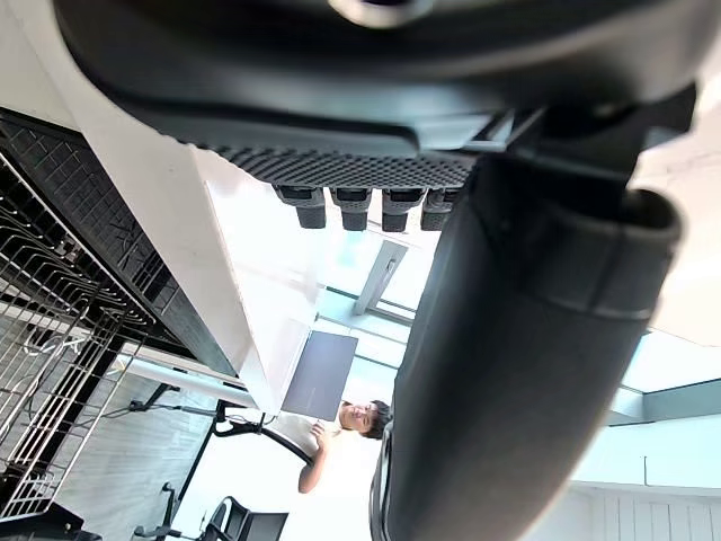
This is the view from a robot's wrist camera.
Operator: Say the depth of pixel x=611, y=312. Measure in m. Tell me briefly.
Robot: 0.046 m.
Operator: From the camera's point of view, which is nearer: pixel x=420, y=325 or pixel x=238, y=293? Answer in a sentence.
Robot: Pixel x=420, y=325 is closest.
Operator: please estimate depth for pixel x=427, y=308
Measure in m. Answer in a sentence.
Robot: I'd estimate 0.064 m.
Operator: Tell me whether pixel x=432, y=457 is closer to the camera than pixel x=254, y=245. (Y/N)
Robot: Y
